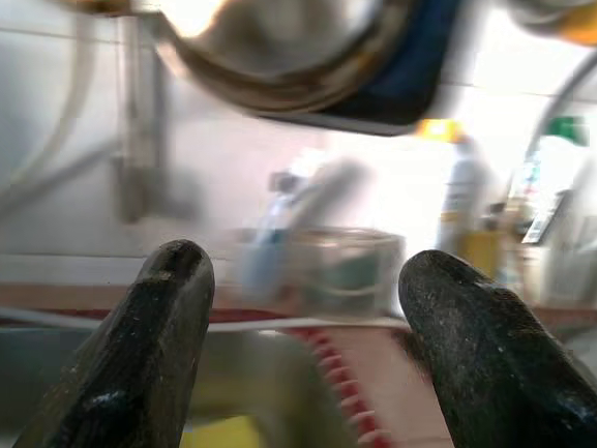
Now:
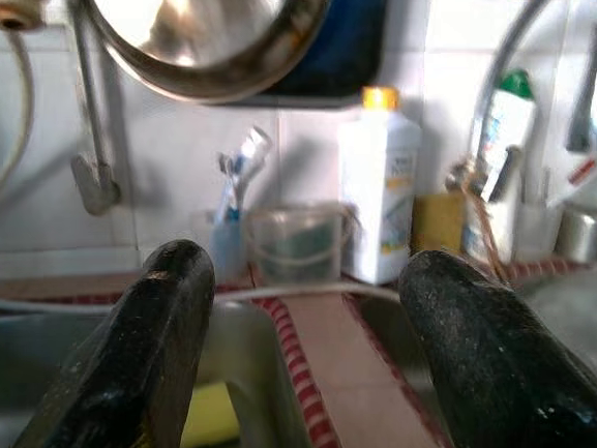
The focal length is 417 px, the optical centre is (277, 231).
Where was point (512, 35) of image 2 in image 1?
[574, 81]
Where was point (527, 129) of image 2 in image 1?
[576, 176]
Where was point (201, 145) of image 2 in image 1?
[244, 159]
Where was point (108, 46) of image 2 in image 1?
[165, 44]
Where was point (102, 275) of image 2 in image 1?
[121, 288]
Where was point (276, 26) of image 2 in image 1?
[351, 45]
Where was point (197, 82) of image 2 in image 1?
[256, 92]
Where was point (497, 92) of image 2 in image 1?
[544, 136]
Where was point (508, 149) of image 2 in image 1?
[562, 194]
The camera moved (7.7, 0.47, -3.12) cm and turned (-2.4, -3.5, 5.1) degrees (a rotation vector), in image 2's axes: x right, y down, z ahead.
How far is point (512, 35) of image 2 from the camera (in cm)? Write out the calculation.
Match in image 1: (574, 81)
Lens distortion: small
With the camera's turn undone = (574, 81) rotated by (2.4, 3.5, -5.1) degrees = (603, 24)
Shift in x = 603 - 512 = 91 px
Pixels from centre = 603 - 277 = 326 px
Depth = (focal length * move right - pixels from centre * move ahead) / shift = (417 * 7.7 - 326 * (-3.12)) / 91 = (3210.9 - (-1017.12)) / 91 = 4228.02 / 91 = 46.5 cm
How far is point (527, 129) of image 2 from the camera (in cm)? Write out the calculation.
Match in image 1: (576, 176)
Lens distortion: small
With the camera's turn undone = (576, 176) rotated by (2.4, 3.5, -5.1) degrees = (612, 126)
Shift in x = 612 - 527 = 85 px
Pixels from centre = 612 - 277 = 335 px
Depth = (focal length * move right - pixels from centre * move ahead) / shift = (417 * 7.7 - 335 * (-3.12)) / 85 = (3210.9 - (-1045.2)) / 85 = 4256.1 / 85 = 50.1 cm
